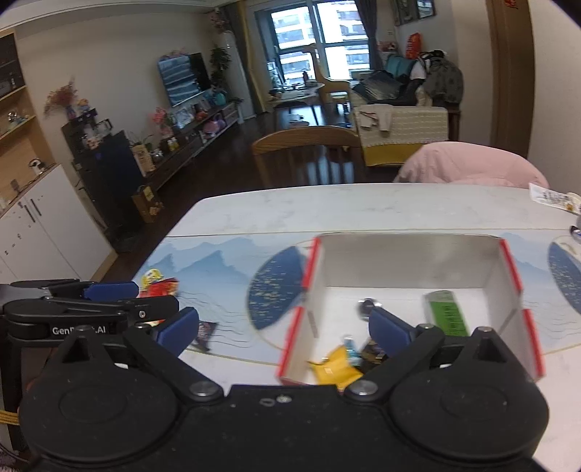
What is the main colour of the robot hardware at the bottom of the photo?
Black
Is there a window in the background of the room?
Yes, there is
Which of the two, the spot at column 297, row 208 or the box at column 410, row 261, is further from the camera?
spot at column 297, row 208
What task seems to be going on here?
Sorting small items on a table
